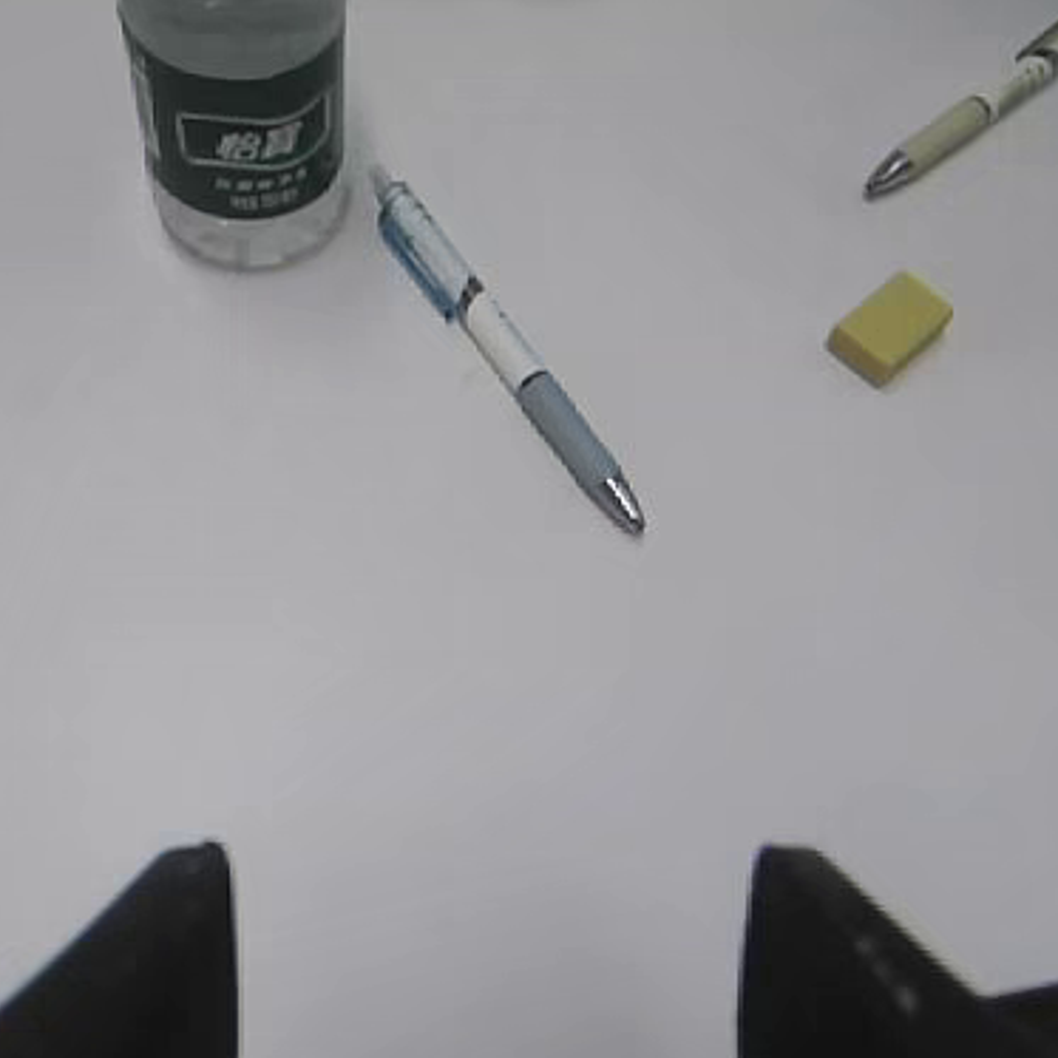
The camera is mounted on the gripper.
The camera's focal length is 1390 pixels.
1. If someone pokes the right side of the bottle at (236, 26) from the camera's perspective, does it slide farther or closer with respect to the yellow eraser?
farther
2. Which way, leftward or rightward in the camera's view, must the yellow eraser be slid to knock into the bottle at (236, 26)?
leftward
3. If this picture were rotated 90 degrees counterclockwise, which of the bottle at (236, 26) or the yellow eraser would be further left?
the bottle
